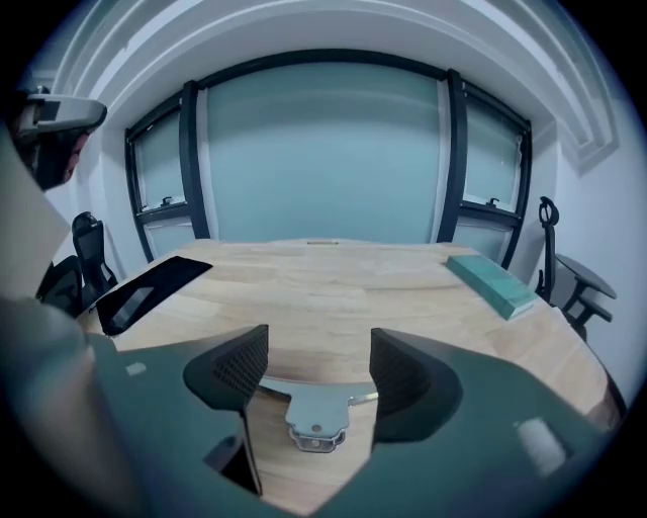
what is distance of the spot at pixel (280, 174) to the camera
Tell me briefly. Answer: 81.2 centimeters, roughly.
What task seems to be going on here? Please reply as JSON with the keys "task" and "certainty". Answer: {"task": "a gripper is held open over a table, with no object grasped; the exact task is unclear", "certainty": "low"}
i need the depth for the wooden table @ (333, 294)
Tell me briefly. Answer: Maybe 31.1 centimeters.
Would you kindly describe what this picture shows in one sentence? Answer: A wide-angle view from a gripper with open dark jaws shows a light wooden table holding a flat black item and a green box-like object, with office chairs on either side and dark-framed windows behind.
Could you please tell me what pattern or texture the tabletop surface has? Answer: Light wood grain
